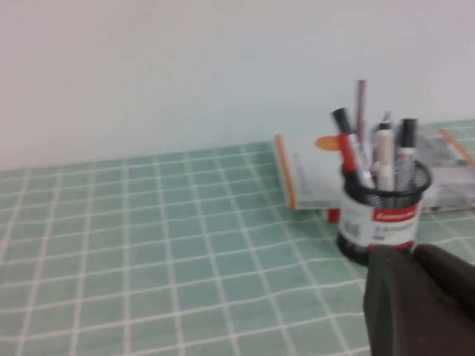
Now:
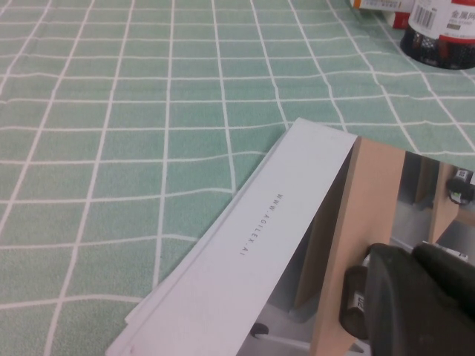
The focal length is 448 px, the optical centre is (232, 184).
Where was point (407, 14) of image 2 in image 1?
[338, 210]
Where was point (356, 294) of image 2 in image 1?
out of view
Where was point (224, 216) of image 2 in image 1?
out of view
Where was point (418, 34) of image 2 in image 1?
[350, 241]
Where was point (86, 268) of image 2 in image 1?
out of view
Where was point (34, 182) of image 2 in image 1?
out of view
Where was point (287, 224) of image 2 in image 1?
out of view
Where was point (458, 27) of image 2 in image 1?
[383, 237]
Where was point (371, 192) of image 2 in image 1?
out of view
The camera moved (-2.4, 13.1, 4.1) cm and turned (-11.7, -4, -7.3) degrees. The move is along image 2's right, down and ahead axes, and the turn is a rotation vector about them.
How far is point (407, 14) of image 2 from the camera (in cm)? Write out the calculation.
In image 1: (338, 210)
Lens distortion: small
Corrected for the turn = (338, 210) rotated by (11.7, 4, 7.3) degrees = (374, 134)
Disparity in y = 134 − 14 = 120 px
Pixels from centre = 134 − 184 = -50 px
Depth = (focal length × move down − pixels from centre × move ahead) ÷ disparity = (448 × 13.1 − (-50) × 4.1) ÷ 120 = (5868.8 − (-205)) ÷ 120 = 6073.8 ÷ 120 = 50.6 cm
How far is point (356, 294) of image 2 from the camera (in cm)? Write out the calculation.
In image 1: out of view, so can't triangulate
Estimated depth ≈ 24.6 cm
